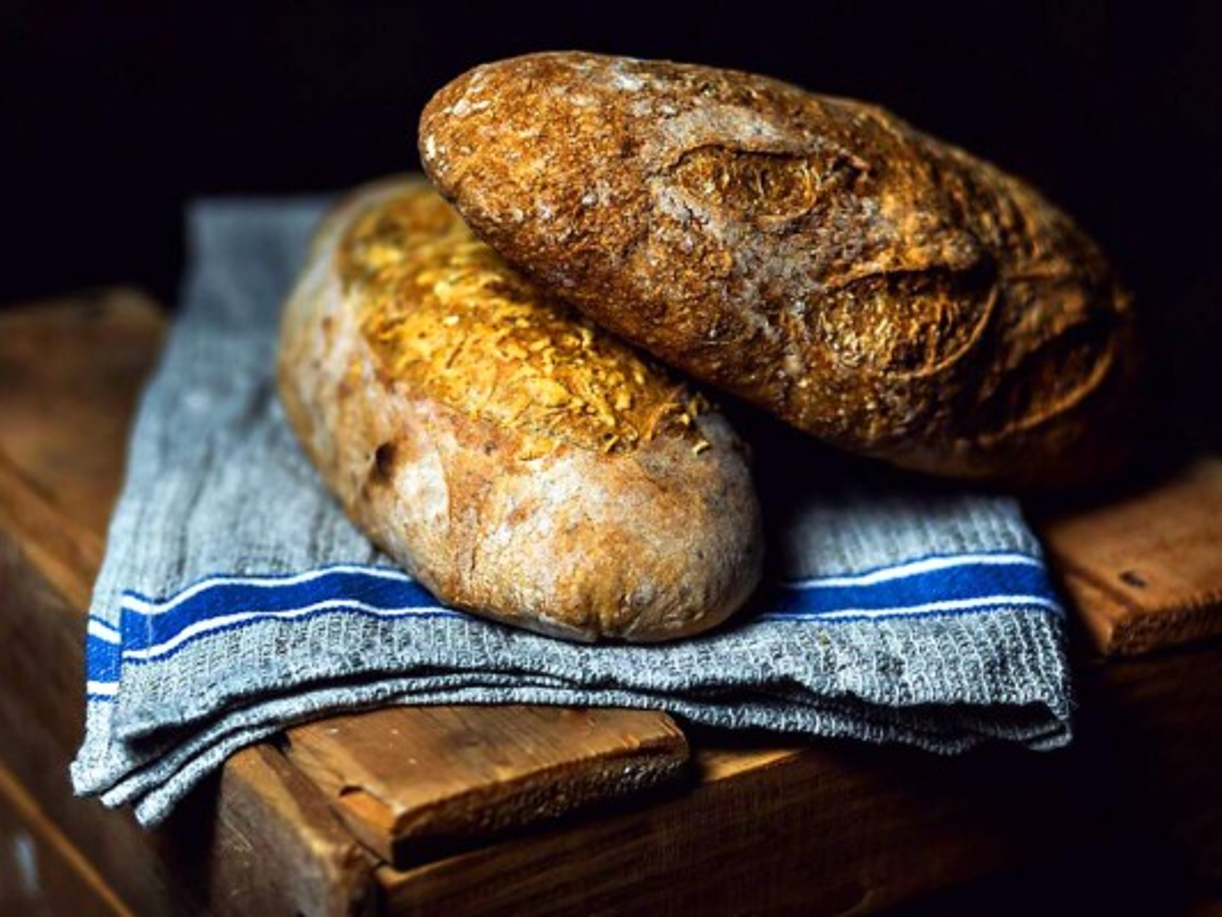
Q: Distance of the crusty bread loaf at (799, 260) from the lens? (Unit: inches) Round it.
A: 36 in
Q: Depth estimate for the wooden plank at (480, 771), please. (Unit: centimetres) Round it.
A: 85 cm
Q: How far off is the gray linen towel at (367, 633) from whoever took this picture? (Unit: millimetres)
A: 908 mm
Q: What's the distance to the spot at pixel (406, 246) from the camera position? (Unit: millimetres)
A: 1006 mm
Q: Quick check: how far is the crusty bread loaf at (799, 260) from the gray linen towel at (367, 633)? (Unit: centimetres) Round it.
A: 19 cm
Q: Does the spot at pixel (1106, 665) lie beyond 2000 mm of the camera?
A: nope
